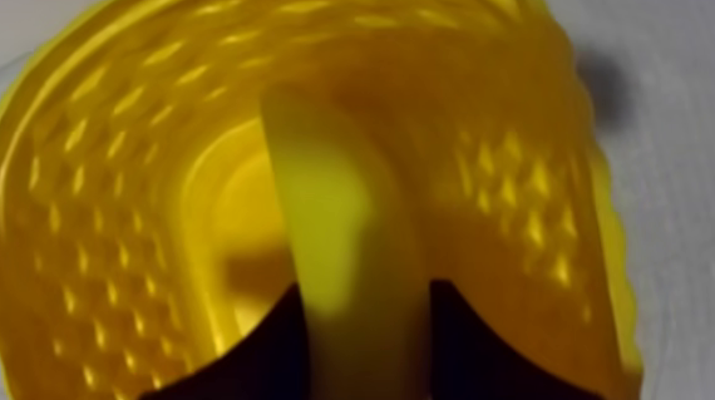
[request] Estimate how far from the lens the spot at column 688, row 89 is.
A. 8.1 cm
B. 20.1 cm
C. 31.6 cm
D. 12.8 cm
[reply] B. 20.1 cm
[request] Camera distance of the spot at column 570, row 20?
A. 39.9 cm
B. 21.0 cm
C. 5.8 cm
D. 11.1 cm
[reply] B. 21.0 cm
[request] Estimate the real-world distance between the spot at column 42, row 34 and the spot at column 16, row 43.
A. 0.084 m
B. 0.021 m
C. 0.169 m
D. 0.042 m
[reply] B. 0.021 m
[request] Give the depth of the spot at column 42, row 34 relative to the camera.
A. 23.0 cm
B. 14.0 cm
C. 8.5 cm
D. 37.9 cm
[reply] A. 23.0 cm
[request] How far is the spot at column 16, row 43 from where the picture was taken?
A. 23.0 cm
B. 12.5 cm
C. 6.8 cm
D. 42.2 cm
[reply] A. 23.0 cm
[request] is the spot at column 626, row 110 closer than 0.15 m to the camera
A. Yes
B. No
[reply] B. No
